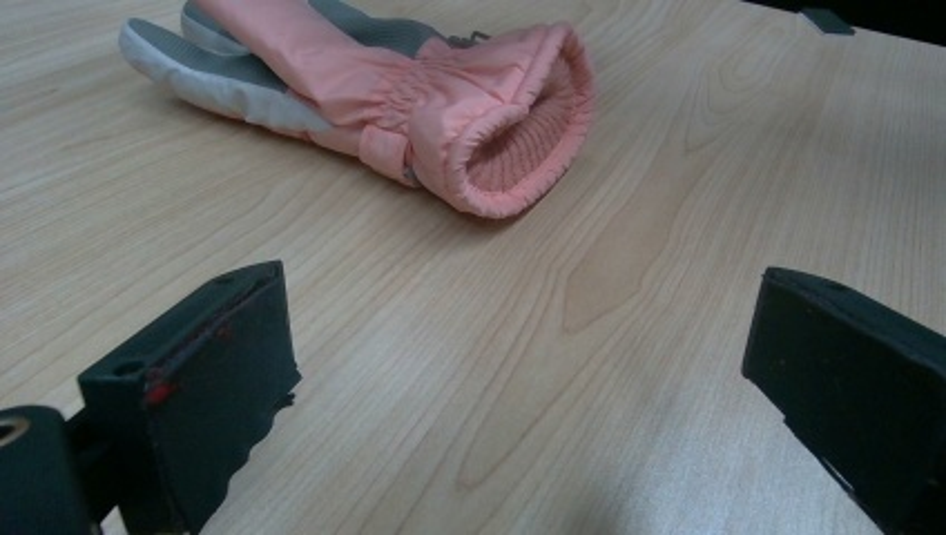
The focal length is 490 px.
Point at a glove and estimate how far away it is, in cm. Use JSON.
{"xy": [465, 119], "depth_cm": 16.0}
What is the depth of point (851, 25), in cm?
35.4
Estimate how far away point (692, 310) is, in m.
0.163
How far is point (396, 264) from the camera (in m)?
0.172
